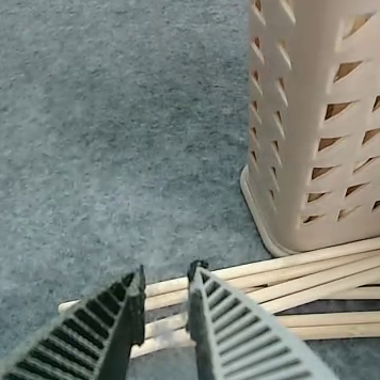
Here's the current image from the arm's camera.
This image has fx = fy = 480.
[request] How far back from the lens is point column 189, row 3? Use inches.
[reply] 15.8 inches.
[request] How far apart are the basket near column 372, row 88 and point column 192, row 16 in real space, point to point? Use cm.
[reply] 25.9 centimetres.
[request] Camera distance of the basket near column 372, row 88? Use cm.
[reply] 15.9 centimetres.
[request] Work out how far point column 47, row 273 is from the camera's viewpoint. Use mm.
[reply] 239 millimetres.
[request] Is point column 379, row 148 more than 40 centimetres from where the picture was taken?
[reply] No.
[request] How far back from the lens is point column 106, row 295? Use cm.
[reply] 12.5 centimetres.
